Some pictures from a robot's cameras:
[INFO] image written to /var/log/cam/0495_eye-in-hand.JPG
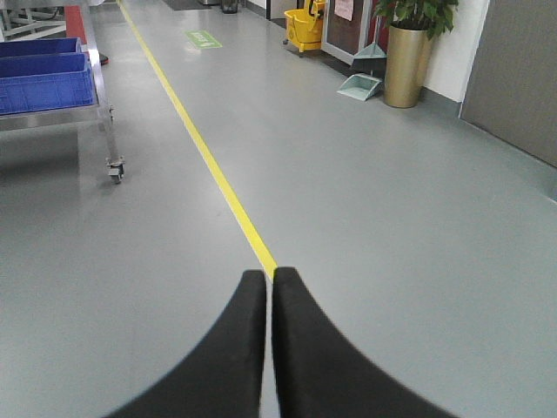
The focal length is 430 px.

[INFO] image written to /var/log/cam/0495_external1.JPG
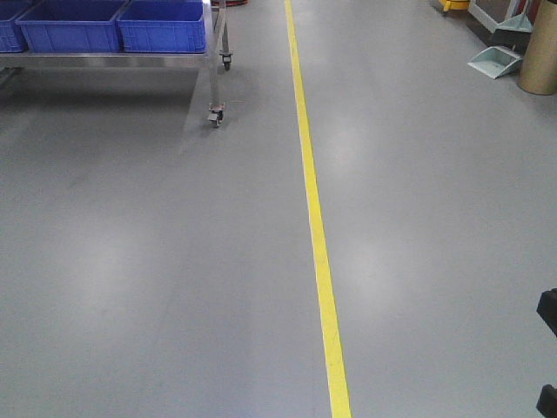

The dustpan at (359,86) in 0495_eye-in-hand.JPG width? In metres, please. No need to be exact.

0.3

